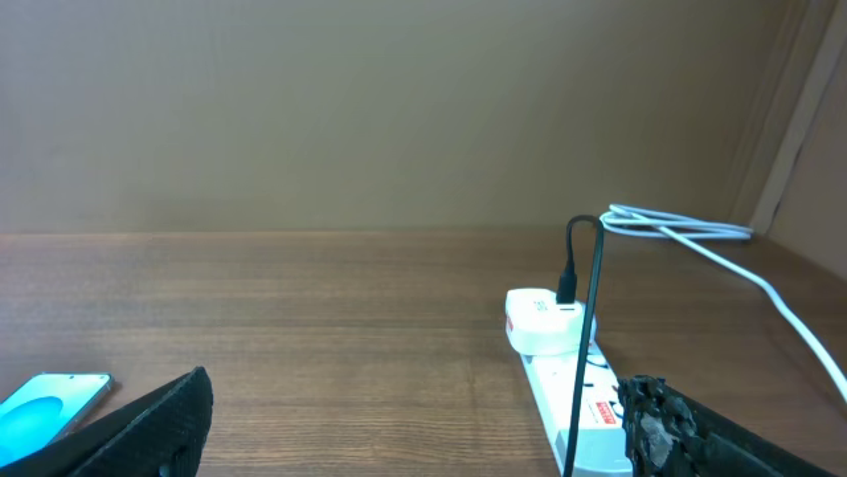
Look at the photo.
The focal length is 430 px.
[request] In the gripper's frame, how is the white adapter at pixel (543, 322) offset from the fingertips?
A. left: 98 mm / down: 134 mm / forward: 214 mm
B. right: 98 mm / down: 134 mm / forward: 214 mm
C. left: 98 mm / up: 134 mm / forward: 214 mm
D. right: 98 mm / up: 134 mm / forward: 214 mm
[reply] B
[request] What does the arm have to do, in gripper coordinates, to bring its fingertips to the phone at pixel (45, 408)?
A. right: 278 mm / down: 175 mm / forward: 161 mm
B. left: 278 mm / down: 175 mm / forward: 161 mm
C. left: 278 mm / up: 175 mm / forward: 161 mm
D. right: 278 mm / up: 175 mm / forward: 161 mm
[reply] B
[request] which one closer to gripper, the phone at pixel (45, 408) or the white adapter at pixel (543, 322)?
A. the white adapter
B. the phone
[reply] A
